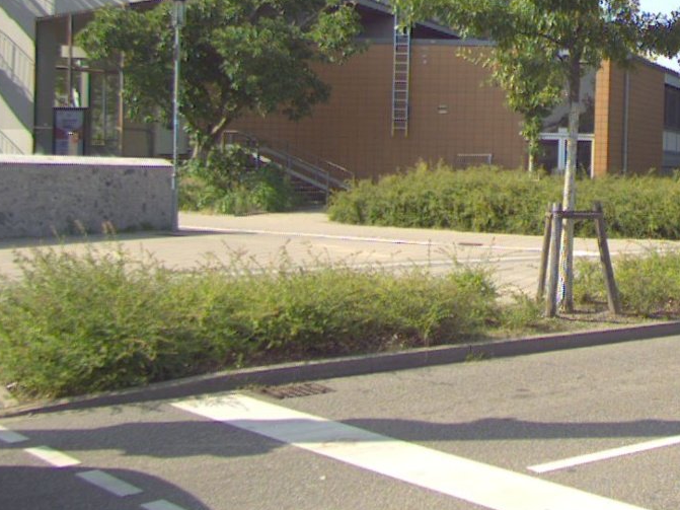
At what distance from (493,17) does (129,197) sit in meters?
10.7

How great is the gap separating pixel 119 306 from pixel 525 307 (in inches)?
149

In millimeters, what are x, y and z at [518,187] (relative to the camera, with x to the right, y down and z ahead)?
(4110, -1482, 22852)

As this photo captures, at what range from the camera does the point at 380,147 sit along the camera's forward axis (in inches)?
1256

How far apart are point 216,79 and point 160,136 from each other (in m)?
7.03

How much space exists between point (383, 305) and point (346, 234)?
447 inches

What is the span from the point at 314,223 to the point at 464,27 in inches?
506

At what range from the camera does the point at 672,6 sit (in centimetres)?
1033

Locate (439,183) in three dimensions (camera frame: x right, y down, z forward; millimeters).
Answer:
(2342, -1614, 23657)

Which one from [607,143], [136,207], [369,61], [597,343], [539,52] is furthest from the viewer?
[369,61]

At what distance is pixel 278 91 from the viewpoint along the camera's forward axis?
27.4 metres

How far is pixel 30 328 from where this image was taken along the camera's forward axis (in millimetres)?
7621

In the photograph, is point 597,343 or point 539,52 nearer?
point 597,343

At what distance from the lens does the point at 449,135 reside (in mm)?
30947

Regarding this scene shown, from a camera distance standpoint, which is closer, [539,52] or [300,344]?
[300,344]

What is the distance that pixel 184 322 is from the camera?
850 centimetres

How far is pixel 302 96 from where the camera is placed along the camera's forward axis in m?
28.5

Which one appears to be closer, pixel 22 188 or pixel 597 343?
pixel 597 343

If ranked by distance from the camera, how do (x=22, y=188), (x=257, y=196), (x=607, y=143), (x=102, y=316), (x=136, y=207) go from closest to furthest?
(x=102, y=316) < (x=22, y=188) < (x=136, y=207) < (x=257, y=196) < (x=607, y=143)

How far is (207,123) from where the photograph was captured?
29775 millimetres

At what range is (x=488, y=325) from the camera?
386 inches

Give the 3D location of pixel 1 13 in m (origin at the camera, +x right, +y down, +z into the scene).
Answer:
(-10.44, -7.37, 33.72)

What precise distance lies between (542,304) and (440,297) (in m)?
1.37
